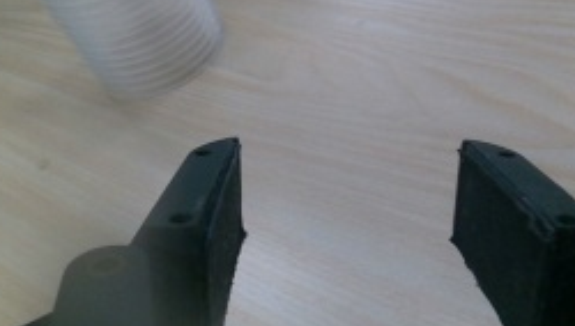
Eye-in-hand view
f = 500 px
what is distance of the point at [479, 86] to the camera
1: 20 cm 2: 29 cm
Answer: 1: 20 cm
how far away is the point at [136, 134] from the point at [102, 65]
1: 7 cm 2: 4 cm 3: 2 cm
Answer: 2: 4 cm
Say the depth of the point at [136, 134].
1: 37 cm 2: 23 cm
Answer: 2: 23 cm
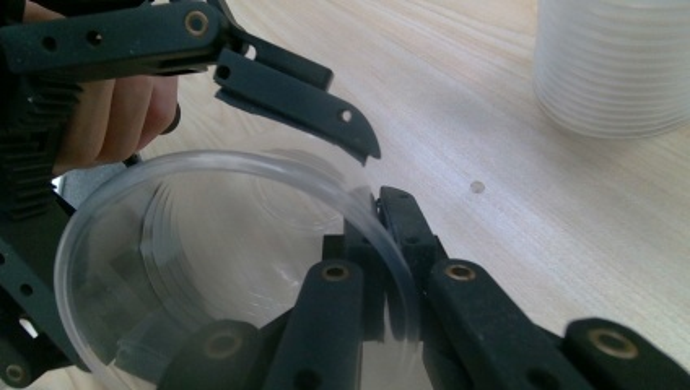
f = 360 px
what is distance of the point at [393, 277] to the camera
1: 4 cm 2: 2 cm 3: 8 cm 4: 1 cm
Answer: 3: 8 cm
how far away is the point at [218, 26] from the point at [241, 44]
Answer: 1 cm.
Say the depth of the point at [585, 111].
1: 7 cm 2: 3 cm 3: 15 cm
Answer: 3: 15 cm
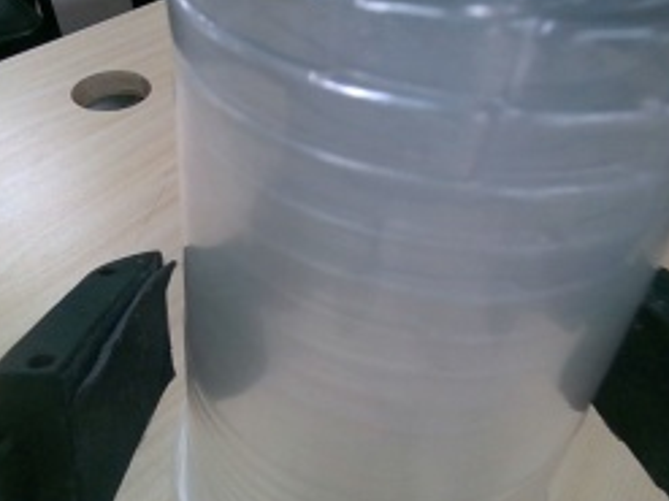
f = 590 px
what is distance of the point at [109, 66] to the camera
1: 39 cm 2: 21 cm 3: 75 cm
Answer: 1: 39 cm
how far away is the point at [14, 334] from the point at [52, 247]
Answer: 5 cm.
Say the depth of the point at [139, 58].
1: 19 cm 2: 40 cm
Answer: 2: 40 cm
